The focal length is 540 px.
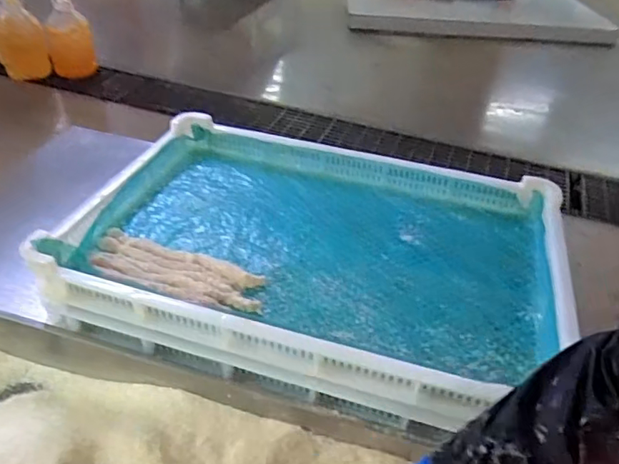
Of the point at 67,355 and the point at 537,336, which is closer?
the point at 537,336

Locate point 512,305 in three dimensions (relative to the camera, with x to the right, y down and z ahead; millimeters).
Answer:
(237, 84, 632)

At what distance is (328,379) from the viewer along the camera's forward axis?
54.6 cm

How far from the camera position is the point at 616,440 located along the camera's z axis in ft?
1.21

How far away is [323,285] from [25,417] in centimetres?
35.7

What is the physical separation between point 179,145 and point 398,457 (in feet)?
1.76

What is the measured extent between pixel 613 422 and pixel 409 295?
289 mm

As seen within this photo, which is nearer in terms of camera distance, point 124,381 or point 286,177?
point 124,381

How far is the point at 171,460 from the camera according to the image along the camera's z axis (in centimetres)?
56.8

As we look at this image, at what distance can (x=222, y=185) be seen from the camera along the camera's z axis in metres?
0.80

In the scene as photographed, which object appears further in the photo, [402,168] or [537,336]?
[402,168]

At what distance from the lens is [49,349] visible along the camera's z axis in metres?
0.68

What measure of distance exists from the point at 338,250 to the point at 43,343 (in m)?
0.39

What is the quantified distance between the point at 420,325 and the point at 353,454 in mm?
151

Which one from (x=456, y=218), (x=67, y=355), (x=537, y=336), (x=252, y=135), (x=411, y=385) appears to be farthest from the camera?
(x=252, y=135)

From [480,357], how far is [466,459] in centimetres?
18.0

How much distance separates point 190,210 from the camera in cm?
75.2

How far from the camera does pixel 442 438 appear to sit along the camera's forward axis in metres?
0.54

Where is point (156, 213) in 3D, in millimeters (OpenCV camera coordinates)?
(-213, -26, 747)

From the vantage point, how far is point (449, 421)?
52.2cm

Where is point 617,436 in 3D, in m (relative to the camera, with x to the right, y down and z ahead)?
(0.202, 0.134, 0.363)

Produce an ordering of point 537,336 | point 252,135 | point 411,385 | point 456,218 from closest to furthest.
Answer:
1. point 411,385
2. point 537,336
3. point 456,218
4. point 252,135

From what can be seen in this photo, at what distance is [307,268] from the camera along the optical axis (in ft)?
2.17
